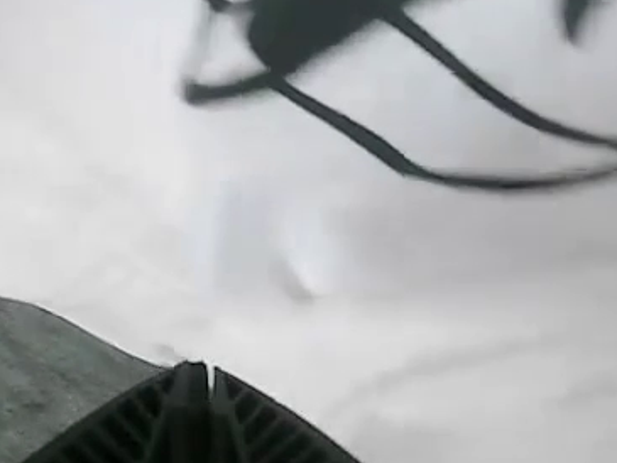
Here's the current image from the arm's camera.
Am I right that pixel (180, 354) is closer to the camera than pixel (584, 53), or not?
no
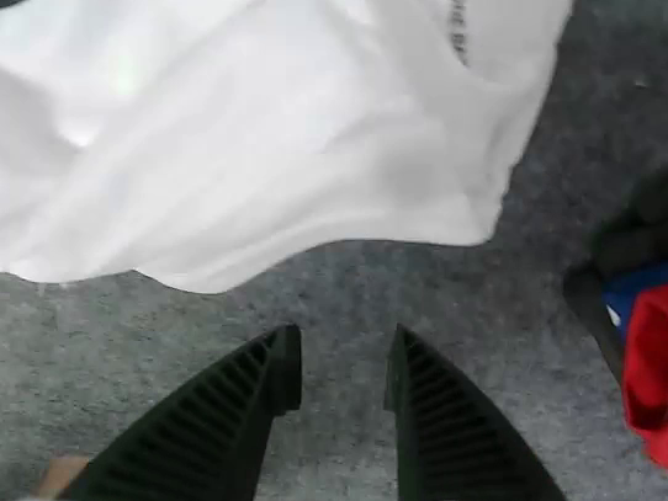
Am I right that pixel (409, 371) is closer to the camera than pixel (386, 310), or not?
yes
